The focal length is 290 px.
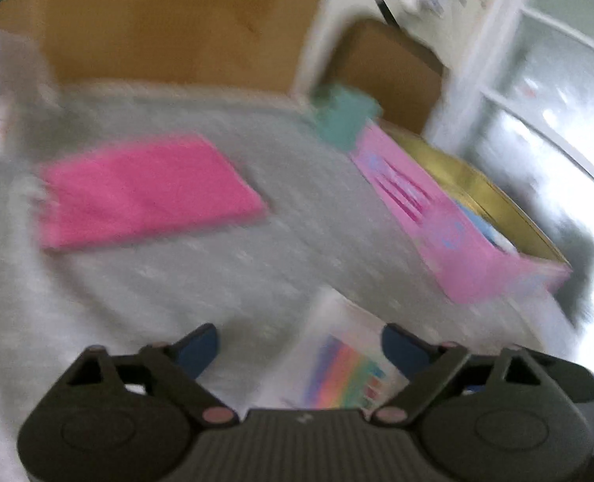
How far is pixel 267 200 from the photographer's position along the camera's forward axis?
10.60 inches

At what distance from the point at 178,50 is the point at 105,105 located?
0.121 metres

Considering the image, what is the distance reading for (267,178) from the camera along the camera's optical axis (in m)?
0.305

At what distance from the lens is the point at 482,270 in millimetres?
217

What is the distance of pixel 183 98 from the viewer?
1.173ft

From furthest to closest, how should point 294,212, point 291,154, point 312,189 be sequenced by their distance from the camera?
point 291,154
point 312,189
point 294,212

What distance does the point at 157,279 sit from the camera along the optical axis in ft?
0.531

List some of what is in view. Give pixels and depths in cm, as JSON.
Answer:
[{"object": "pink tin", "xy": [454, 225], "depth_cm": 24.6}, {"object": "folded pink towel", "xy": [140, 190], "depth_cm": 19.2}, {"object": "teal mug", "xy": [342, 117], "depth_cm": 44.5}]

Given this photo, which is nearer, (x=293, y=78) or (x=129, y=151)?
(x=129, y=151)

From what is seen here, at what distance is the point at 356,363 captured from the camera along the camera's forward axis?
0.529ft

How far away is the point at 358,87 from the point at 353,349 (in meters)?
0.452

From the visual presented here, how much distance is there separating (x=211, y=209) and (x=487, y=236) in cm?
28.2

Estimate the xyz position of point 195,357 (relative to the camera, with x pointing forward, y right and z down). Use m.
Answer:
(0.105, -0.041, 0.046)

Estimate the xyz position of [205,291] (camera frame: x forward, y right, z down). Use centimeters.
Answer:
(16.8, -5.5, 3.0)

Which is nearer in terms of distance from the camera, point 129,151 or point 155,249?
point 155,249

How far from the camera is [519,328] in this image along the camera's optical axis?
0.818 feet

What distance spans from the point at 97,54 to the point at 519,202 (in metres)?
0.785

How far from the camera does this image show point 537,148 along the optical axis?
0.436 metres
